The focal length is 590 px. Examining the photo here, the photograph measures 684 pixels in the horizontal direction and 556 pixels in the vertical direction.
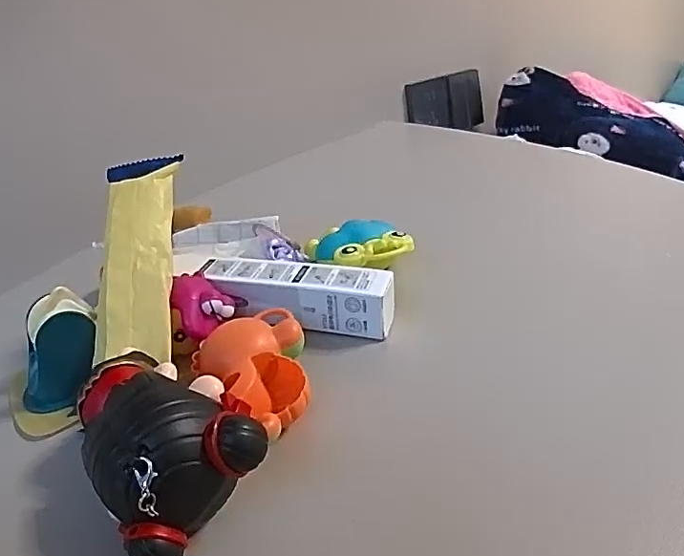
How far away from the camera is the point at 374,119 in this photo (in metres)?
0.70

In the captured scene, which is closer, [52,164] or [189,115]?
[52,164]

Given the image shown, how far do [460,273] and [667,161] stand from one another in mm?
476

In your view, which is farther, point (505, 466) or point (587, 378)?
point (587, 378)

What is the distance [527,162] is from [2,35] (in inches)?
18.14

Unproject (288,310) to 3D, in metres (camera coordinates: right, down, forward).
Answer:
(-0.028, 0.017, 0.304)

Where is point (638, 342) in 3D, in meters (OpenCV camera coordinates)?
(0.156, 0.025, 0.279)

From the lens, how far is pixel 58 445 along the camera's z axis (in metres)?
0.25

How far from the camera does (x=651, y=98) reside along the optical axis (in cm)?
166.3

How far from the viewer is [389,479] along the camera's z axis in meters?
0.21

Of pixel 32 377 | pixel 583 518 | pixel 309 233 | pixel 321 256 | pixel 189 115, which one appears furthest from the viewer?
pixel 189 115

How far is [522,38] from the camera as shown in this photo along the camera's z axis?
0.93 metres

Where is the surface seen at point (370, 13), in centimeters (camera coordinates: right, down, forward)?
(4.2, -31.8, 65.2)

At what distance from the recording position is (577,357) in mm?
272

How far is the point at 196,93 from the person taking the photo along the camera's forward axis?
1.681ft

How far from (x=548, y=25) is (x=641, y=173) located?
0.62 meters

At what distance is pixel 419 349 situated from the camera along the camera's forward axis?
0.947 ft

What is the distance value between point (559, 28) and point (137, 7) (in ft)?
2.89

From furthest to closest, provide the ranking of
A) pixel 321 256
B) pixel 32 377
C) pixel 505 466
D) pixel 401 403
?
pixel 321 256 > pixel 32 377 > pixel 401 403 > pixel 505 466

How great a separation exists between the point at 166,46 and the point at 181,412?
0.40 metres

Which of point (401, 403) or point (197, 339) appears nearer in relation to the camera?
point (401, 403)

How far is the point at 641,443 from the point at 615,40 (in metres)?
1.40

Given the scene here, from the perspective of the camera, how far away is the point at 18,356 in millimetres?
325
